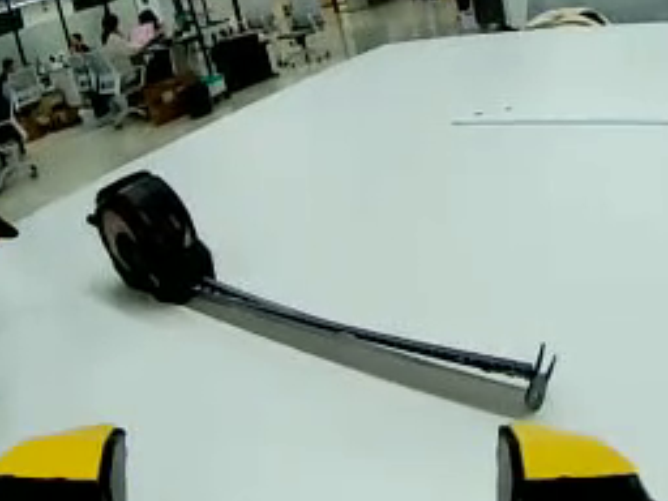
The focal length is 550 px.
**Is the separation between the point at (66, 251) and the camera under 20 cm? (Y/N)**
N.

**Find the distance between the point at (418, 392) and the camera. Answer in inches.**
Depth: 9.9 in.

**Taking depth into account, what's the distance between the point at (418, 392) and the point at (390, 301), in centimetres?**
Somewhere around 8.2 cm.

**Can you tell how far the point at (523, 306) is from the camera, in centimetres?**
About 28.9 cm from the camera.

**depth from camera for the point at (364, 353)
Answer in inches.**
Estimated at 11.3 in.

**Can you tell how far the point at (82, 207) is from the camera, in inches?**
25.0 in, roughly.

